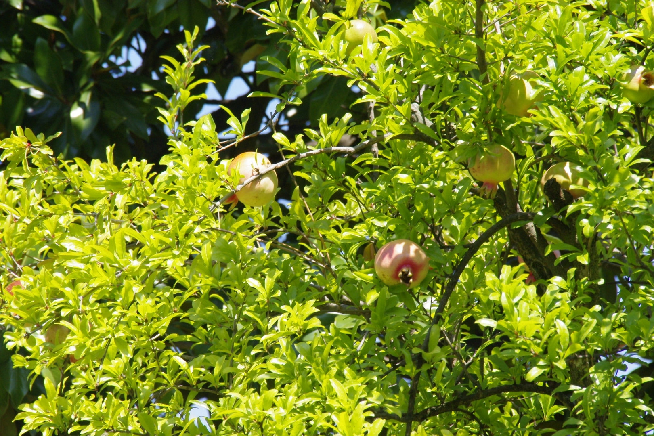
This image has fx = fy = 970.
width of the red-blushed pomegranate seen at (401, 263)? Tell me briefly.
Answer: About 0.08 metres across.
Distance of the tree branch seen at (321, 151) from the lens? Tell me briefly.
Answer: Close to 1.48 metres.
